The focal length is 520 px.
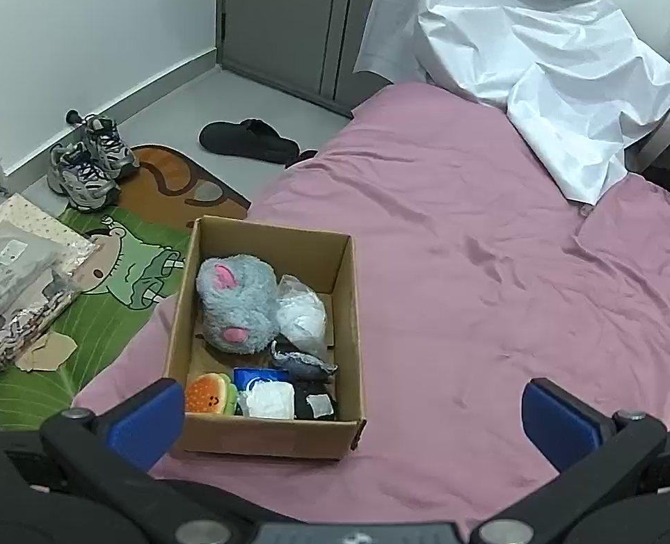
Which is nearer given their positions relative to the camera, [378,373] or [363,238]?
[378,373]

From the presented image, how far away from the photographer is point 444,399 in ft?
1.573

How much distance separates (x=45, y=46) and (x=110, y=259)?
23.13 inches

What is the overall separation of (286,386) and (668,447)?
1.182ft

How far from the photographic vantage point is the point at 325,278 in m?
0.527

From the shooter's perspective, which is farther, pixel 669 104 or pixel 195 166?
pixel 195 166

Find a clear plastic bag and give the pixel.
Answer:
[302,314]

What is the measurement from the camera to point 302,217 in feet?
2.032

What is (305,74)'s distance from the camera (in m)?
1.588

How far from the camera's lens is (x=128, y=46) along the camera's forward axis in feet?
4.395

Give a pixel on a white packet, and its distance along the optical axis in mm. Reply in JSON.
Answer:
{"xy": [268, 401], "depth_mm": 404}

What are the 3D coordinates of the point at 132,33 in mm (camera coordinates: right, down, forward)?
(-601, -692, 1324)

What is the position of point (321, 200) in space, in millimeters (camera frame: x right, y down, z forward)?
(-17, -90, 642)

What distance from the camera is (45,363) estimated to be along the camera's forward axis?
2.960ft

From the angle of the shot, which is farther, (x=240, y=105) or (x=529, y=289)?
(x=240, y=105)

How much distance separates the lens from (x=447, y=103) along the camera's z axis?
2.700 ft

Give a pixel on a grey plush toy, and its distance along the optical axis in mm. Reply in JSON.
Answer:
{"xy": [236, 303], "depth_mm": 440}

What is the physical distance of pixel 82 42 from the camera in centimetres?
118.0

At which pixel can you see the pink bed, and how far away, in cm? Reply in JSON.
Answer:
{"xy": [500, 241], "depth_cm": 62.1}

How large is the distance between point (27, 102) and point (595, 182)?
1.298m

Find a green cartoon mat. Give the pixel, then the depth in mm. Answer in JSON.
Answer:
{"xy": [110, 282], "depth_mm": 1057}

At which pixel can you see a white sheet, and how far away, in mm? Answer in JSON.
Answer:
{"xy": [514, 32], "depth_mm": 892}

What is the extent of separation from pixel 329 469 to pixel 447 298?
0.762 feet
